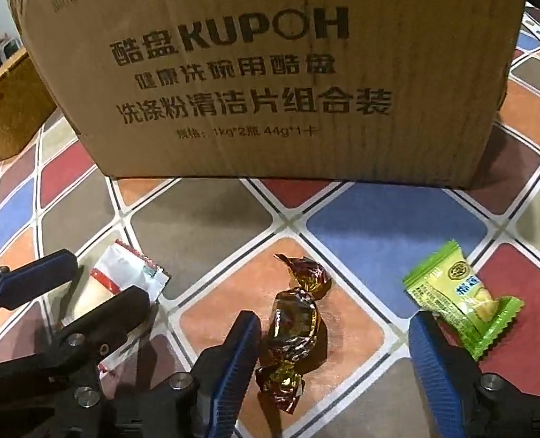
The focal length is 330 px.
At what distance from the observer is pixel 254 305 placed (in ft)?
0.460

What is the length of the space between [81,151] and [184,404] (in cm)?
26.1

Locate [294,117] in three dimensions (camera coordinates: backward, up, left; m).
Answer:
(-0.138, 0.044, -0.010)

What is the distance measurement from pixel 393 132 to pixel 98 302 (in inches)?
6.34

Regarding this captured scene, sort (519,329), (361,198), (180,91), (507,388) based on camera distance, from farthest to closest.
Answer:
(361,198)
(180,91)
(519,329)
(507,388)

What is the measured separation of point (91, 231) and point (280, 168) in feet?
0.422

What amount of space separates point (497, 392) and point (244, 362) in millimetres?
75

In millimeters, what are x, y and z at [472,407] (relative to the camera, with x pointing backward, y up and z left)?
(-60, -47, -48)

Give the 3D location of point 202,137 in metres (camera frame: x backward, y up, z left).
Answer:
(-0.162, 0.041, 0.035)

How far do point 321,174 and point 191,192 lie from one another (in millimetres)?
77

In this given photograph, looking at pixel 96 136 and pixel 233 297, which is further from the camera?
pixel 96 136

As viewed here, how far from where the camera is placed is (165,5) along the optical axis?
103 mm

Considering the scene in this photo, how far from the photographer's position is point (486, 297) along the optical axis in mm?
102

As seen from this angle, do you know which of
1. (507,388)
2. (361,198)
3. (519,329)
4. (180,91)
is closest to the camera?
(507,388)

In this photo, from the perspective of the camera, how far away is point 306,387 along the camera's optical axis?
0.115 m

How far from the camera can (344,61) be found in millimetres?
109

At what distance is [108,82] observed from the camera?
14.0cm

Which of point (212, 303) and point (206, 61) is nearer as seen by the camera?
point (206, 61)

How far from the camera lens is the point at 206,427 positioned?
0.065 metres

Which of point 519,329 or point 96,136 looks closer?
point 519,329

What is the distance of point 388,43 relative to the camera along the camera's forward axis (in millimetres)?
98

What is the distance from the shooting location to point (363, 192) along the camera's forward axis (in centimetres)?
16.3

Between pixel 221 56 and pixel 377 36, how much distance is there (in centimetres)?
5.9
